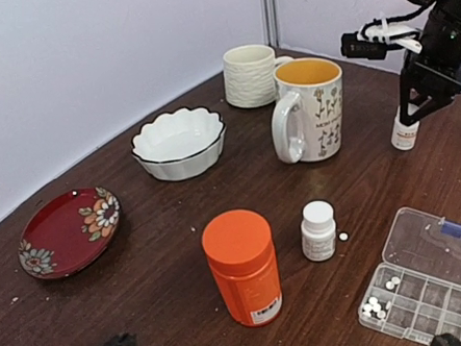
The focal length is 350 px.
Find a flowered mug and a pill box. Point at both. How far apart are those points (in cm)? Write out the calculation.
Flowered mug: at (309, 106), depth ≈ 41.4 cm
Pill box: at (449, 265), depth ≈ 33.1 cm
Offset in the image plane ≈ 22.6 cm
Depth offset = 41.4 − 33.1 = 8.3 cm
Total distance = √(offset in the image plane² + depth offset²) = √(22.6² + 8.3²) = 24.1 cm
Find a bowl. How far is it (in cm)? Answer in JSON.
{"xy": [180, 145], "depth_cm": 52.8}
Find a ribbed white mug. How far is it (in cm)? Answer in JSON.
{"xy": [249, 65], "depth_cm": 55.4}
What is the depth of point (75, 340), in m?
0.294
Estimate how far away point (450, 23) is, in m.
0.306
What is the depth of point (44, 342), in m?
0.289
